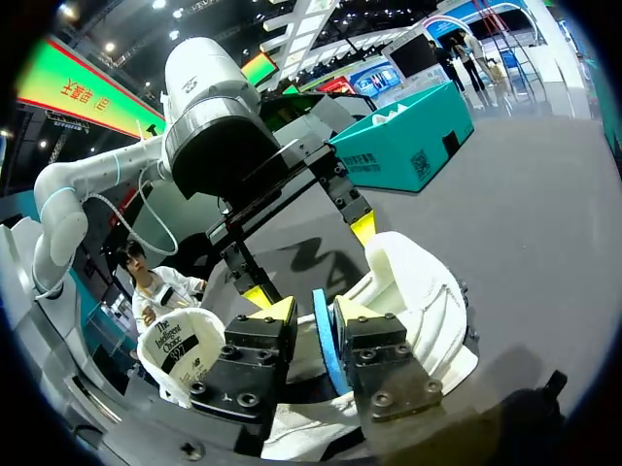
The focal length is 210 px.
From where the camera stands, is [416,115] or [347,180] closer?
[347,180]

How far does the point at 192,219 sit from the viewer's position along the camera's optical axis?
2.213 m

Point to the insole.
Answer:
(325,338)

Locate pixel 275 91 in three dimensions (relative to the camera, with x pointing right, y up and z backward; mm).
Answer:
(-1303, 4279, -5626)

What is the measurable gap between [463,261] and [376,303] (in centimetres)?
13.2

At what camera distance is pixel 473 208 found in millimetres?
220

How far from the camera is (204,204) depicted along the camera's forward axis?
7.355 ft

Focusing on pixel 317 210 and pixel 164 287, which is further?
pixel 164 287

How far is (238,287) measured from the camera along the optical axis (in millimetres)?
162

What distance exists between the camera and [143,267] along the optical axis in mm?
936

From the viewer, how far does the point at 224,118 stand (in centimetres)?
9.8

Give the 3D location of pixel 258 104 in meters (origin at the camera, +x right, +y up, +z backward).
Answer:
(-0.064, 0.132, -0.195)

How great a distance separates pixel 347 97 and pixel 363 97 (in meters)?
0.303

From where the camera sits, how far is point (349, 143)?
42.8cm

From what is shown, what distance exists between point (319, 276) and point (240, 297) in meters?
0.230

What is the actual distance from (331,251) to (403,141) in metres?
0.235

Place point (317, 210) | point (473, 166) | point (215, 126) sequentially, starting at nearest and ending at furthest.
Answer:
point (215, 126), point (473, 166), point (317, 210)

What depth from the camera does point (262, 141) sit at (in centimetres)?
13.4
